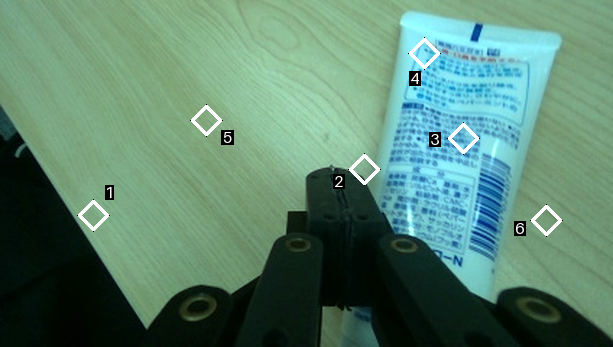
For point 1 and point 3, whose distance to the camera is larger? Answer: point 1
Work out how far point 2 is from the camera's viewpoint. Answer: 13.1 cm
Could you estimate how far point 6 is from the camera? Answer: 11.5 cm
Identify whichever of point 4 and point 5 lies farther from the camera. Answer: point 5
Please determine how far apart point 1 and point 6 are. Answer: 19.2 cm
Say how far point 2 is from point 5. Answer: 7.7 cm
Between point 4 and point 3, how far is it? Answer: 4.3 cm
